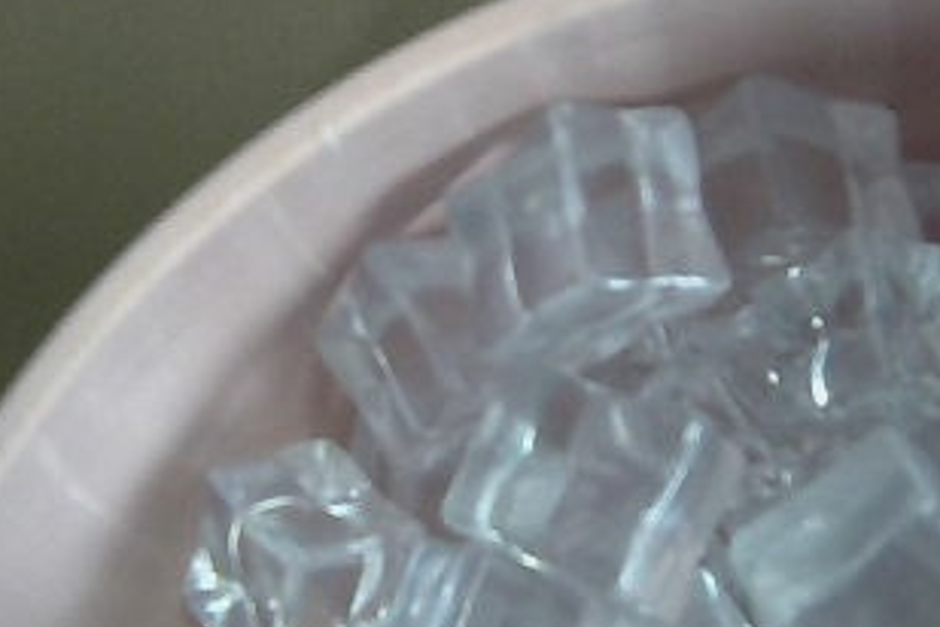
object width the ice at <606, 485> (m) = 0.028
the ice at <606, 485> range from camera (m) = 0.155
